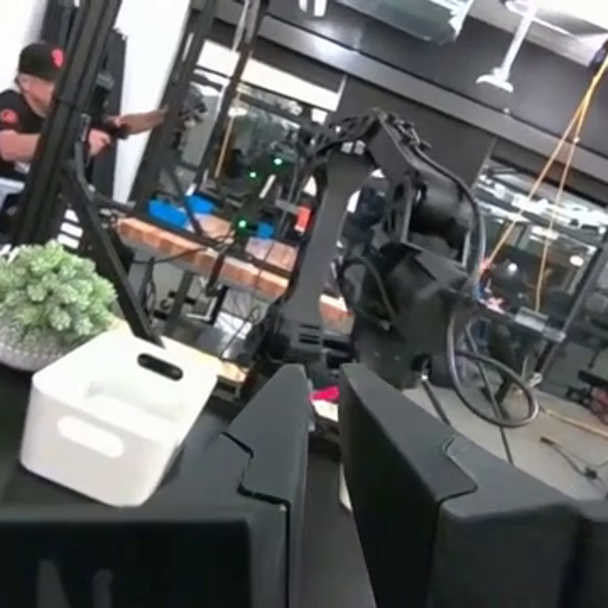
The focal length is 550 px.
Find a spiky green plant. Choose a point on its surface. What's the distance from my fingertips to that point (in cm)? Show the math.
Where the fingertips would meet: pixel (332, 400), depth ~ 10.9 cm
Spiky green plant: pixel (46, 294), depth ~ 64.7 cm
Ahead = object depth - fingertip depth = 64.7 - 10.9 = 53.8 cm
Right of the fingertips ~ -28.5 cm
Down from the fingertips ~ -3.2 cm
Distance = sqrt(ahead**2 + right**2 + down**2) = sqrt(53.8**2 + (-28.5)**2 + (-3.2)**2) = 61.0 cm
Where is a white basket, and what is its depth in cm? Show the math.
Pixel: (114, 412)
Opposite edges: (35, 378), (181, 441)
Size in the image = sqrt((181 - 35)**2 + (441 - 378)**2) = 159 px
Real size ~ 14.5 cm
Distance from the camera = focal length * real size / size in the image = 550 * 14.5 / 159 = 50.2 cm
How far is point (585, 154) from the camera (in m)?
4.371
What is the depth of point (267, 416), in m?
0.081
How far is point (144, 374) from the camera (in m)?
0.553
